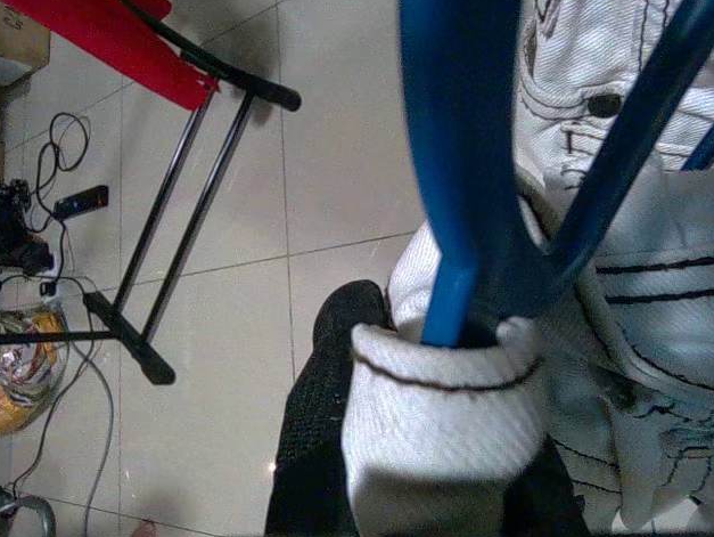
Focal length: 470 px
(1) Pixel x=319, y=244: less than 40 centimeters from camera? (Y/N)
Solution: N
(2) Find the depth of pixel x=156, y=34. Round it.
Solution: About 82 centimeters from the camera.
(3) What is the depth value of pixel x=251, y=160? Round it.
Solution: Its depth is about 96 centimeters.
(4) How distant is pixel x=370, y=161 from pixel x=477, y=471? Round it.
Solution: Roughly 80 centimeters.
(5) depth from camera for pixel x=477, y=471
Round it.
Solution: Estimated at 6 centimeters.
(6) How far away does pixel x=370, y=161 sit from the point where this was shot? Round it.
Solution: Pixel x=370, y=161 sits about 83 centimeters away.
